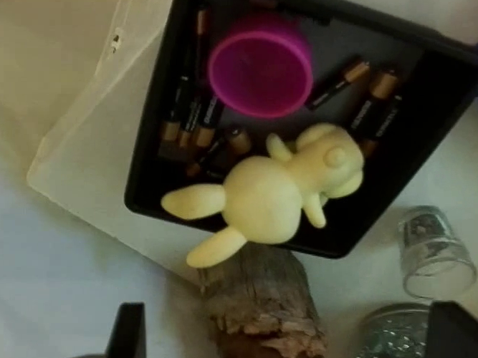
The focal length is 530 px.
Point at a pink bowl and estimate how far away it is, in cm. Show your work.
Pixel: (259, 73)
Edges: (206, 64), (312, 64)
Apparent span = 312 - 206 = 106 px
Physical span ~ 5.6 cm
Distance = focal length * physical span / apparent span = 530 * 5.6 / 106 = 28.0 cm
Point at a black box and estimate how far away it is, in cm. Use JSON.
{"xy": [445, 88], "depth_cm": 30.4}
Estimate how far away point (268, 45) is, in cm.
28.5
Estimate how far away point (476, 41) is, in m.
0.31
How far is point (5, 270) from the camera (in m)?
0.37
